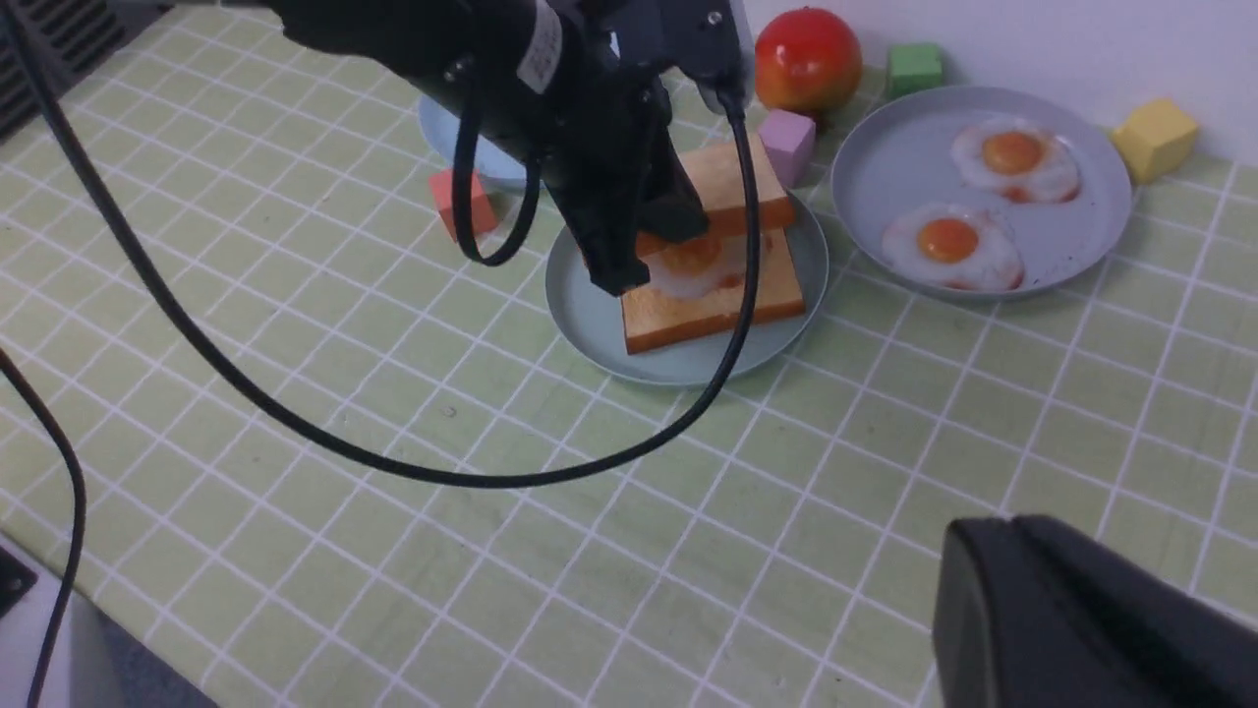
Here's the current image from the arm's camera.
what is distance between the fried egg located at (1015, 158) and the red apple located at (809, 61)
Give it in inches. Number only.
6.1
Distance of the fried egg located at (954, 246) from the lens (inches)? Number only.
22.7
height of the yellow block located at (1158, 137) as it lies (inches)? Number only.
1.4
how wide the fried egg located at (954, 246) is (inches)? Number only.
3.3
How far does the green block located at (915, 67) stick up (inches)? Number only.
1.3
